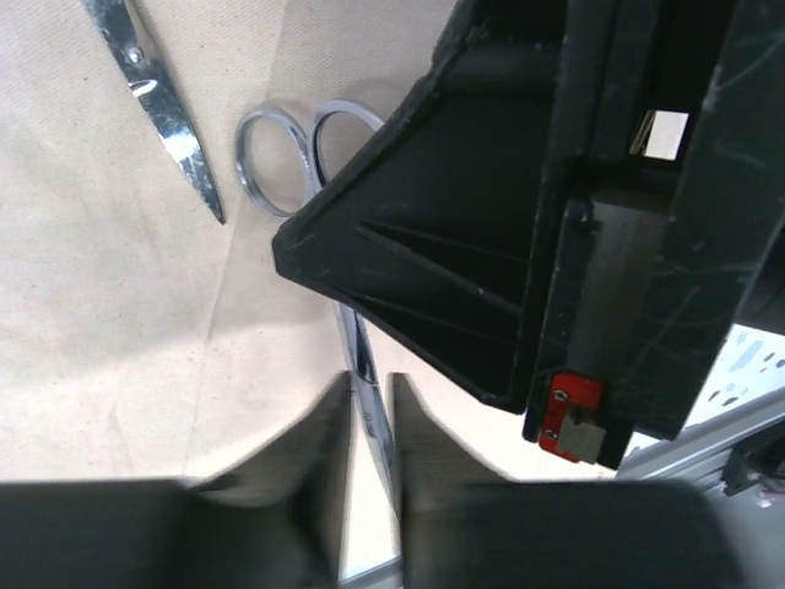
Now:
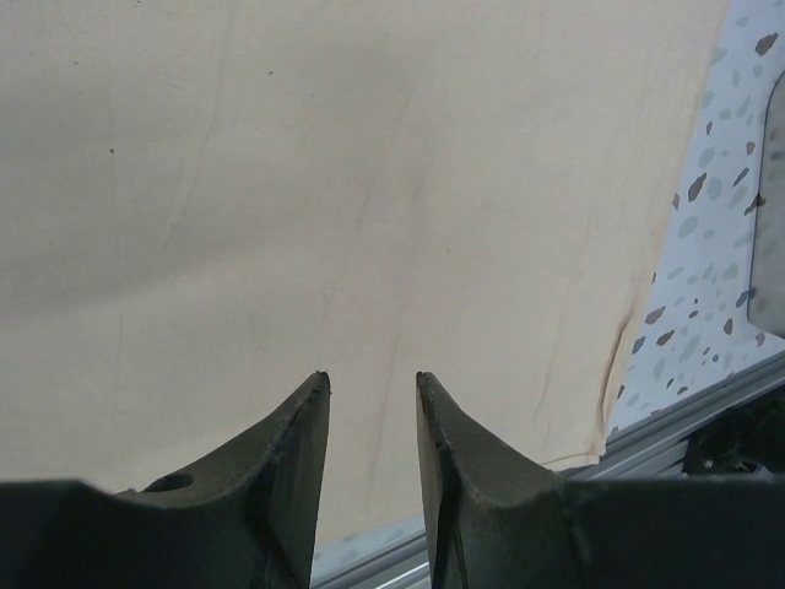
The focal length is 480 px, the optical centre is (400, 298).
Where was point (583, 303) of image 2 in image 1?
hidden
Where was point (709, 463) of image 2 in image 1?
[755, 475]
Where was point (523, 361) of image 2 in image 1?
hidden
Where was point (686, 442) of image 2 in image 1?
[728, 451]
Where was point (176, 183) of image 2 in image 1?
out of view
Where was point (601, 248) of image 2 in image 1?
hidden
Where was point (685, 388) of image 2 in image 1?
[734, 398]
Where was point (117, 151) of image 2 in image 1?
out of view
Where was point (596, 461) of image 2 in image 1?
hidden
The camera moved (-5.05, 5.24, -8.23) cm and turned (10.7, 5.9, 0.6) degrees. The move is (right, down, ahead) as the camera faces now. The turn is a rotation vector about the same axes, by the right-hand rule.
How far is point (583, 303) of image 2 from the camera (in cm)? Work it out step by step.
In image 1: hidden, so can't triangulate
Depth ≈ 31.4 cm
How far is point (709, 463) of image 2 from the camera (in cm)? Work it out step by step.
In image 1: (755, 475)
Lens distortion: small
Corrected for the turn = (755, 475) rotated by (-10.7, -5.9, -0.6) degrees = (713, 565)
Shift in y = 565 - 463 = 102 px
Pixels from centre = 565 - 298 = 267 px
Depth = (focal length × move down - pixels from centre × move ahead) / shift = (480 × 5.24 - 267 × (-8.23)) / 102 = (2515.2 - (-2197.41)) / 102 = 4712.61 / 102 = 46.2 cm
